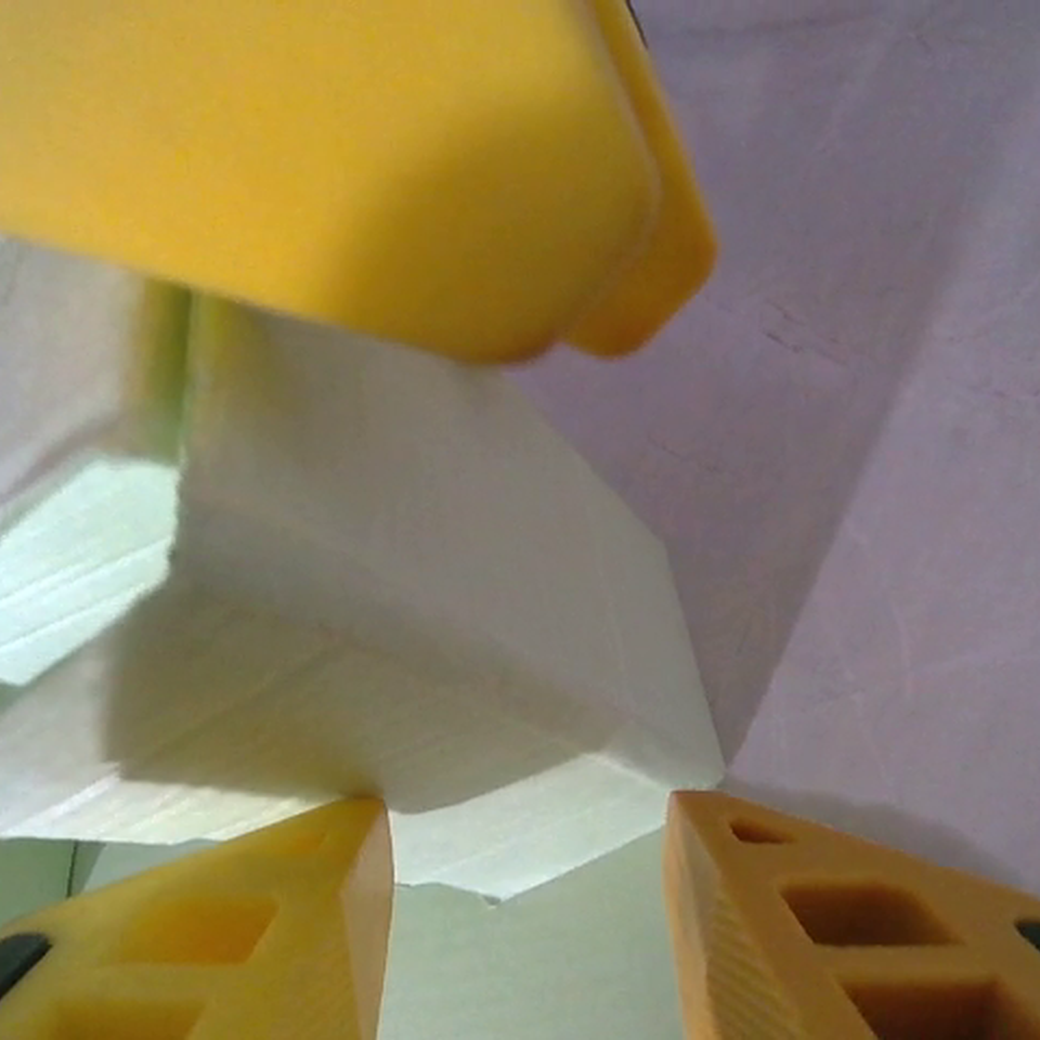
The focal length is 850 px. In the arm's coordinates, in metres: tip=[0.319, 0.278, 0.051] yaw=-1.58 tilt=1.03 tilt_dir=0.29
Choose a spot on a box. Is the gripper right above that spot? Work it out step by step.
Box: pixel (417, 588)
Where the gripper would land: (643, 880)
Offset right in the image ≈ 0.008 m (as if seen from straight overhead; perspective puts the point's pixel left of the landing spot)
Offset up in the image ≈ 0.014 m
Image right, in the arm's axes = (cos(yaw), sin(yaw)) = (cos(-1.58), sin(-1.58)) = (-0.009, -1.000)
Image up, in the arm's axes = (-sin(yaw), cos(yaw)) = (1.000, -0.009)
Move = offset right × image right + offset up × image up = 0.008 × (-0.009, -1.000) + 0.014 × (1.000, -0.009) = (0.014, -0.008) m
Goal = tip + move = (0.319, 0.278) + (0.014, -0.008) = (0.333, 0.270) m
Distance to move = √(0.014² + (-0.008)²) = 0.016 m
Lined up (within 0.02 m)? 0.016 < 0.02, so yes
